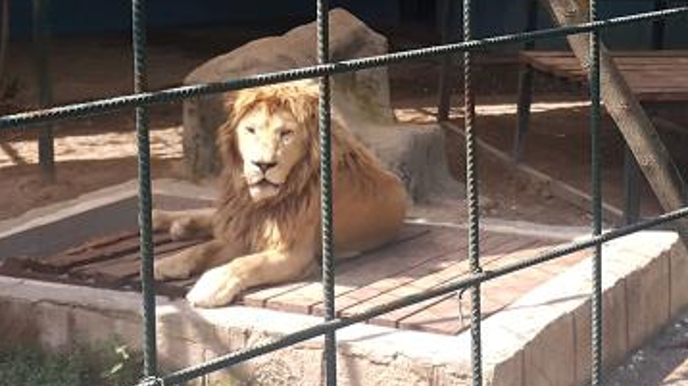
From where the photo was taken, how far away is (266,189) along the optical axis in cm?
569

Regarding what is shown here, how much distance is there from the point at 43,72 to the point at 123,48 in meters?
5.03

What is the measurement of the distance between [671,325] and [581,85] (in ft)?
8.05

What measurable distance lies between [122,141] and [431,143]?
8.49ft

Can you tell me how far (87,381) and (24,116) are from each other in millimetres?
4076

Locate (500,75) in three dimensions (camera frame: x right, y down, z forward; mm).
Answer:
(1088, -815, 11876)

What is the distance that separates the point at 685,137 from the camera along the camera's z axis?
31.7 feet

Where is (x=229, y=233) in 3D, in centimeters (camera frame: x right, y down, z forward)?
(-39, 14, 597)

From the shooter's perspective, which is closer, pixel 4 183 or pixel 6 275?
pixel 6 275

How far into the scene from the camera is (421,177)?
304 inches

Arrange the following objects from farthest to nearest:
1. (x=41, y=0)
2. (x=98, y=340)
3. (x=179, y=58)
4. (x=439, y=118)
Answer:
(x=179, y=58), (x=439, y=118), (x=41, y=0), (x=98, y=340)

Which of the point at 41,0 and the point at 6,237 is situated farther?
the point at 41,0

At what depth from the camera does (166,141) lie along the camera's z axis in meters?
9.81

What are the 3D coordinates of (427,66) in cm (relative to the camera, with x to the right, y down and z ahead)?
(59, -90, 1214)

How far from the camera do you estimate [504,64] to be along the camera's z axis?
12159mm

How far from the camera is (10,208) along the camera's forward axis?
8.00 m

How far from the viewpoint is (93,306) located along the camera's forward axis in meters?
5.51

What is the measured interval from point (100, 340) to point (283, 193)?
31.3 inches

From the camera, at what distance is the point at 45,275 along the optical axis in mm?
5950

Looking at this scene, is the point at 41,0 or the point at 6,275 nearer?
the point at 6,275

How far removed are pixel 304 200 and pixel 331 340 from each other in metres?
3.95

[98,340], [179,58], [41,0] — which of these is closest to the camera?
[98,340]

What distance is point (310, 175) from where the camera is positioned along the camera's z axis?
5.81m
